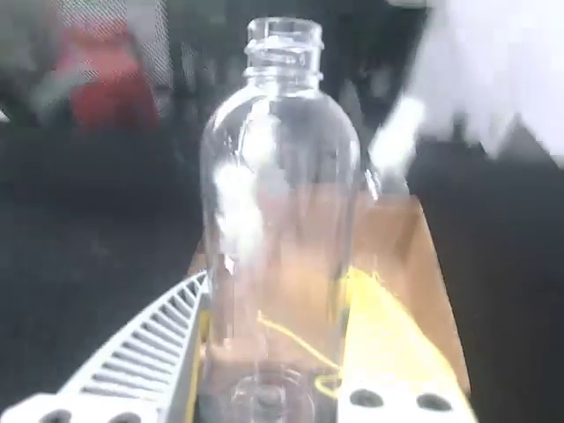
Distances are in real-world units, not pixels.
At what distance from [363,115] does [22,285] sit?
0.35 m

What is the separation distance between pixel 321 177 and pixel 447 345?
206mm

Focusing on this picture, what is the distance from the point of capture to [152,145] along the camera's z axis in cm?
49.2

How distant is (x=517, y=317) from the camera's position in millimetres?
307

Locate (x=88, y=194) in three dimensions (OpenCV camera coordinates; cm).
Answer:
(-18.8, -1.4, 41.3)

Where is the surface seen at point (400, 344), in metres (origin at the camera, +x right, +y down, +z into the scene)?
(0.029, 0.030, 0.089)

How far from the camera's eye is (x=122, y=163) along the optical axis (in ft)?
1.51

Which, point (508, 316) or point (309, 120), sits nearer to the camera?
point (309, 120)

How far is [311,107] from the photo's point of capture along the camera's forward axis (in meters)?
0.10

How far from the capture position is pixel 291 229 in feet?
0.33

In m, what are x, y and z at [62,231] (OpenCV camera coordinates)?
(-0.192, 0.022, 0.369)

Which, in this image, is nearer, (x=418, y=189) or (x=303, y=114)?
(x=303, y=114)

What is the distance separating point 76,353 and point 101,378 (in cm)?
23.2

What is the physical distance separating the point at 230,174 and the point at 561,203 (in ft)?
1.49

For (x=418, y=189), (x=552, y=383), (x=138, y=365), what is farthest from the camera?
(x=418, y=189)

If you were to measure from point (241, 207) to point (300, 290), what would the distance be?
26 millimetres

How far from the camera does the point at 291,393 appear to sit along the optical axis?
0.11m

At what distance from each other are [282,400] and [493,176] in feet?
1.44

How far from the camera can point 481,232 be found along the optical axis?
383 mm

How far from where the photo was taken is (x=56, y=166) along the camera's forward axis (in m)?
0.45

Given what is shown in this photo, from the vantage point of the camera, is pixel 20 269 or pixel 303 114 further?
pixel 20 269

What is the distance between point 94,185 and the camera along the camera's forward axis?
426 mm

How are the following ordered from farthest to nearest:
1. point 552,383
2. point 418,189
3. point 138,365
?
point 418,189, point 552,383, point 138,365
